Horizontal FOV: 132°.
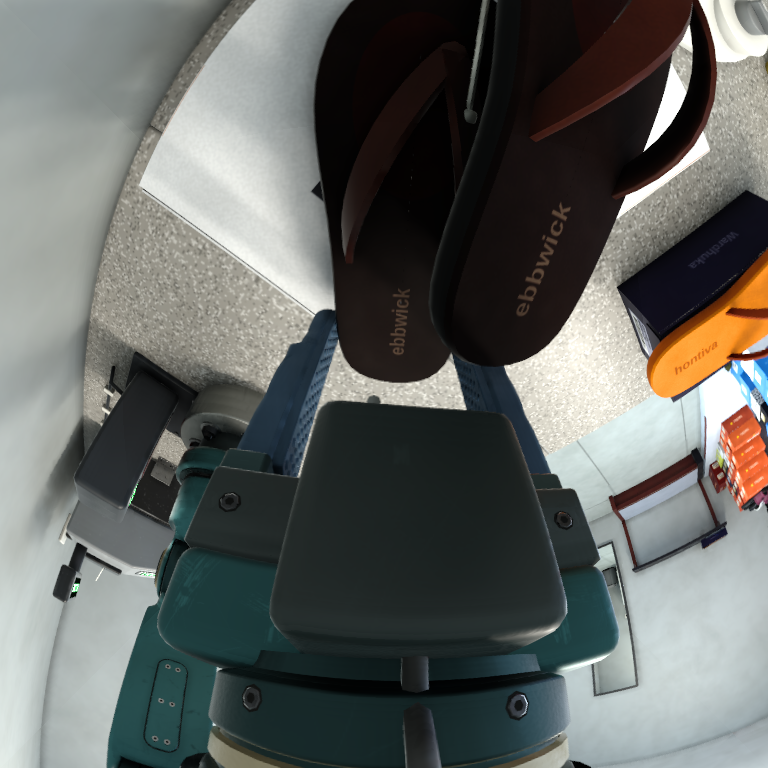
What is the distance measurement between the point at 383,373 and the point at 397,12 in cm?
16.3

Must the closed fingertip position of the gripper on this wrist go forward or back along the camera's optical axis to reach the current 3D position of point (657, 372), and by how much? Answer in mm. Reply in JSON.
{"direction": "forward", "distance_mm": 31}

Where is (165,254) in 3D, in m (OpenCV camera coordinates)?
(-0.197, -0.117, 0.240)

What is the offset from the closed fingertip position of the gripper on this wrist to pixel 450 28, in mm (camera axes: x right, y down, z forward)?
(16, -92, -102)

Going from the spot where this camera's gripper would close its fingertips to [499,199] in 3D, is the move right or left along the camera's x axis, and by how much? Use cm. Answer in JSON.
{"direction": "right", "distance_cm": 2.0}

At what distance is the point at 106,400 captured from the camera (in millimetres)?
380

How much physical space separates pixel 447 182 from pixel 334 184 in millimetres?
42

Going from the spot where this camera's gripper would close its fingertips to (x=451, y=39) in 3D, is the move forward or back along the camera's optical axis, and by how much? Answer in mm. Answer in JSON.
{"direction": "back", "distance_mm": 99}

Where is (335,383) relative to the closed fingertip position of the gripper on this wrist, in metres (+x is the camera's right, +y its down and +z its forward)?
(-0.056, 0.027, 0.175)

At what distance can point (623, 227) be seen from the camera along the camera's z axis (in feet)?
0.67

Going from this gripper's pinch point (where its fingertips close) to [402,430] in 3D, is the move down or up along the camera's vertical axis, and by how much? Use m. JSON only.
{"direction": "down", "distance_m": 0.034}

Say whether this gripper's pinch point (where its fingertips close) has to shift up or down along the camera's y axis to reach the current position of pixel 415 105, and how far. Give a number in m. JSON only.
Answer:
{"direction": "up", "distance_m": 0.049}

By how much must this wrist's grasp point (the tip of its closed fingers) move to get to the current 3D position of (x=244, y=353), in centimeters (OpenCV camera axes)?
(-14.8, -0.3, 15.2)

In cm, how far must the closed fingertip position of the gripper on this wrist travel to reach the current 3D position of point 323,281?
5.0

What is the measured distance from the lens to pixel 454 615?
0.03 metres

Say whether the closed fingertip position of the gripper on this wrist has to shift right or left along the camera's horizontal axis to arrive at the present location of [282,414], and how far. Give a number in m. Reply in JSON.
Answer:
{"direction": "left", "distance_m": 0.036}

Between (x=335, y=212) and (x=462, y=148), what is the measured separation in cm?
5.8

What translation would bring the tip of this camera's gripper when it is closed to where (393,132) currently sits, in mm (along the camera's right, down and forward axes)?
(-4, -42, -92)

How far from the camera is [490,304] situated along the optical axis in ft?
0.28

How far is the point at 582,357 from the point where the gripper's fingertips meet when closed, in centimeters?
24.0
